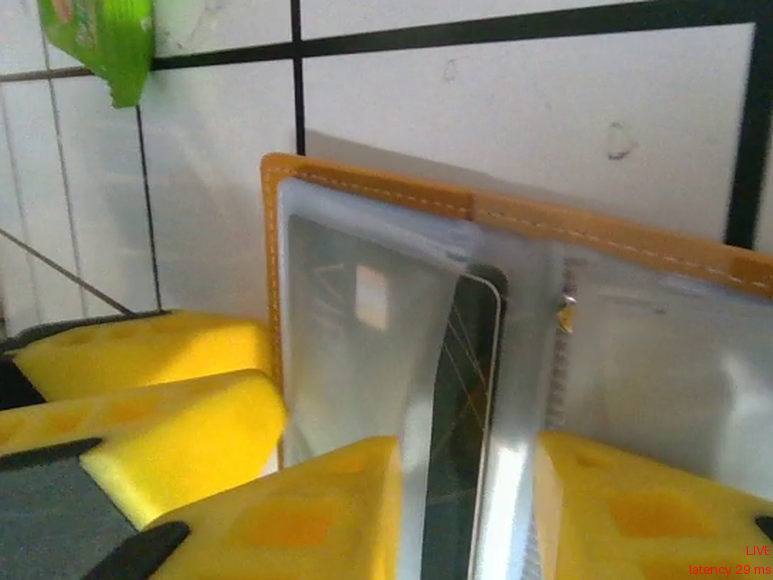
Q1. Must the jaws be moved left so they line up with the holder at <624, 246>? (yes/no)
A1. no

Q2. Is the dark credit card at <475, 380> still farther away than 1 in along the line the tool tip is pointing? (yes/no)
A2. no

